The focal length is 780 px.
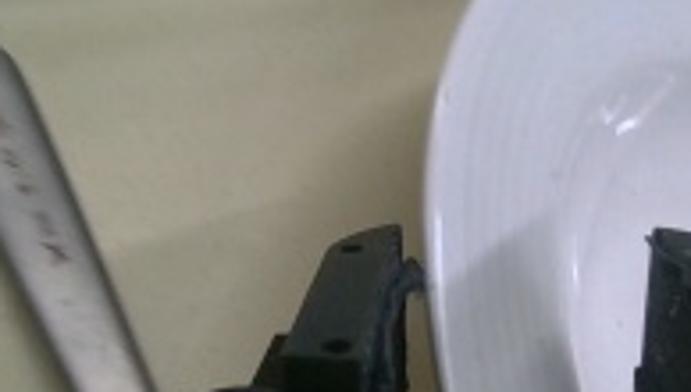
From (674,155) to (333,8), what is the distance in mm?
83

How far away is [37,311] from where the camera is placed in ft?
0.355

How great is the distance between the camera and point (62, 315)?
10.9 centimetres

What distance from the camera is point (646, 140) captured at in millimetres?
168

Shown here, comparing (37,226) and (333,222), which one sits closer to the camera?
(37,226)

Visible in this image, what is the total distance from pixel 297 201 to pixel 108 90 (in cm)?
3.4

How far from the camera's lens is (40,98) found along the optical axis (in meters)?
0.125

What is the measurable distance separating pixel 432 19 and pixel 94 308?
0.102 metres

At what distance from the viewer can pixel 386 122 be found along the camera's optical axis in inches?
6.14

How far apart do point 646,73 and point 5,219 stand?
0.130 m

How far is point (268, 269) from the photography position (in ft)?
0.419

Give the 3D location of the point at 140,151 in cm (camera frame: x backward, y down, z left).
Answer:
(-12.8, -0.7, 3.2)

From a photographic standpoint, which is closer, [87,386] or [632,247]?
[87,386]

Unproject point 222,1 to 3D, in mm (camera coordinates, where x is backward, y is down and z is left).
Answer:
(-151, -35, 22)

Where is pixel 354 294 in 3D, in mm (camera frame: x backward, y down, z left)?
(-85, 11, -1)

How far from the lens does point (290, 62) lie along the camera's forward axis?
0.498 feet

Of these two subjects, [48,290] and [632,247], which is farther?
[632,247]

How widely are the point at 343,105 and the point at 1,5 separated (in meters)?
0.058

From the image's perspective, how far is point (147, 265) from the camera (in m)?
0.119

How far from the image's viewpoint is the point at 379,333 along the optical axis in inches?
3.16
